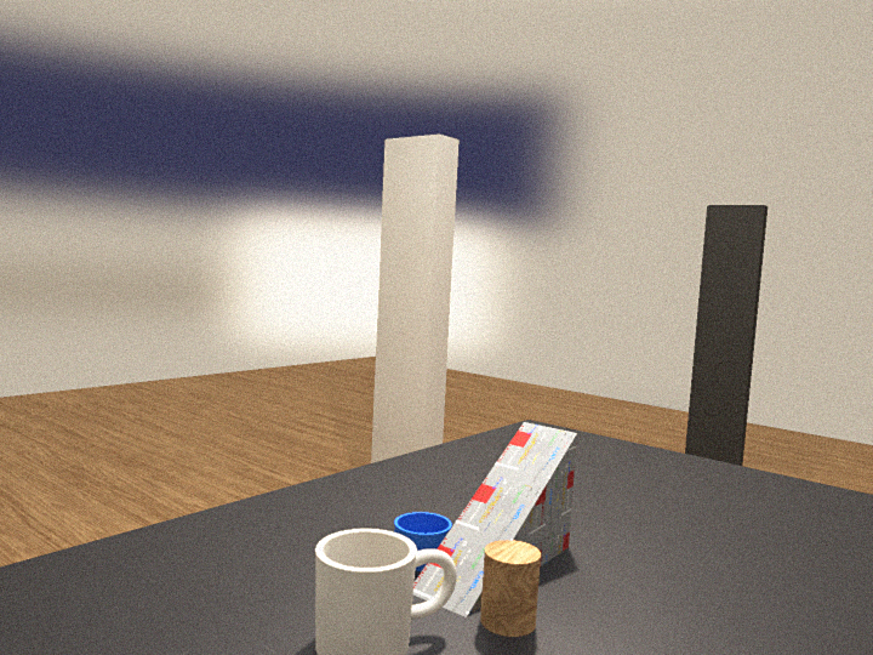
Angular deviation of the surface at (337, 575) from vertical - 1°
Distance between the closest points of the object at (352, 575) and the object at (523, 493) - 3.3 cm
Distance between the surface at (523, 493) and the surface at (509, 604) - 13.3 cm
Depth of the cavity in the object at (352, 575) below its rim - 6.9 cm
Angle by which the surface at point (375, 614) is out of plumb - 2°
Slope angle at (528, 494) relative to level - 33°
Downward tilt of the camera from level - 6°
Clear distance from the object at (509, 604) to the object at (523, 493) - 0.7 cm
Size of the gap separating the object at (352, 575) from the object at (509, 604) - 2.4 cm
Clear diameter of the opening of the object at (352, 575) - 6.3 cm
